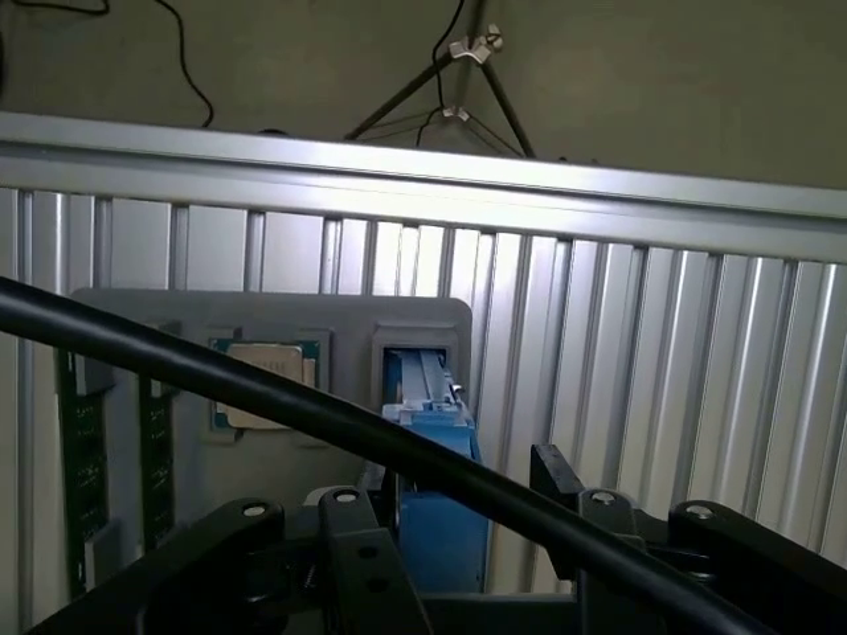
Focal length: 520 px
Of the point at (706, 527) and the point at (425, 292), the point at (425, 292) is lower.
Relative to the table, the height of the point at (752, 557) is 0.19 meters.
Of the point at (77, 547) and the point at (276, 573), the point at (77, 547) is lower.
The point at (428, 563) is 0.17 meters above the table.
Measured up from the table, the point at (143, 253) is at 0.00 meters.
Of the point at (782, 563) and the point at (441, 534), the point at (441, 534) is lower.
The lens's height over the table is 0.27 meters.
